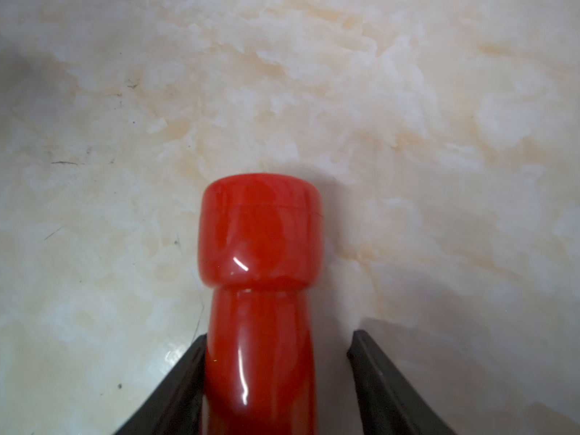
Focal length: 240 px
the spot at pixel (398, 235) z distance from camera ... 110 mm
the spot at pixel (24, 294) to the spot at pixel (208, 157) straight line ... 109 mm
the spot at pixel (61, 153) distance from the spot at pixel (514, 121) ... 243 mm
